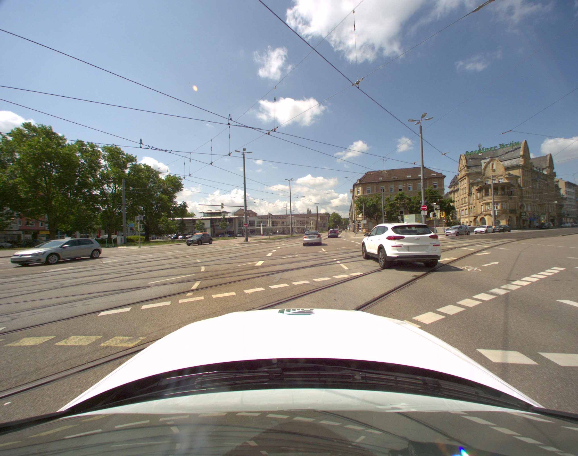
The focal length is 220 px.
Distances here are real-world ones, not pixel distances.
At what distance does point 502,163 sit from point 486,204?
522 inches

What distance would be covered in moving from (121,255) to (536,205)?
108852 mm

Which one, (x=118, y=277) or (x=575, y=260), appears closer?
(x=118, y=277)

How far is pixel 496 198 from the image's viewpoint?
2242 inches

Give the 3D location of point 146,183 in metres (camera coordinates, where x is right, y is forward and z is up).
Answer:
(-30.28, 44.75, 8.85)

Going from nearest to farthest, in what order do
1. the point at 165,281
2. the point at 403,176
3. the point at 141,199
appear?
1. the point at 165,281
2. the point at 141,199
3. the point at 403,176

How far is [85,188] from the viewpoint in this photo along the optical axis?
123 feet

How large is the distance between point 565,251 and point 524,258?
14.5 ft

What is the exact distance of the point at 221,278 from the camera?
6759mm

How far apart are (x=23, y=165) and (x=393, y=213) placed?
7479 cm

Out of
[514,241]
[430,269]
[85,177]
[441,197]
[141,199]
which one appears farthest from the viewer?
[441,197]

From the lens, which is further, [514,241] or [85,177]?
[85,177]

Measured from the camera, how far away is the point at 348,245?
59.6 ft

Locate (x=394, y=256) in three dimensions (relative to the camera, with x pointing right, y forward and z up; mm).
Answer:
(3224, 6853, -925)

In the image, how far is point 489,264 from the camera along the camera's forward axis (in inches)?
309

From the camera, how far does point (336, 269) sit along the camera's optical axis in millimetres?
7650

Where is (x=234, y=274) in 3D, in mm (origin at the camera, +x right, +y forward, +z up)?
(-1986, 7367, -1623)

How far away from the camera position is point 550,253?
10534 millimetres

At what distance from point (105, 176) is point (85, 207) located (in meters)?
13.4

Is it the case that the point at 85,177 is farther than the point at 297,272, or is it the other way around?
the point at 85,177

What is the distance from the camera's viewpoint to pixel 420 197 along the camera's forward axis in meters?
55.2

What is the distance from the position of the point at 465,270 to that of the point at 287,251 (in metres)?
9.53

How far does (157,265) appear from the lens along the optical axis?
10381 mm
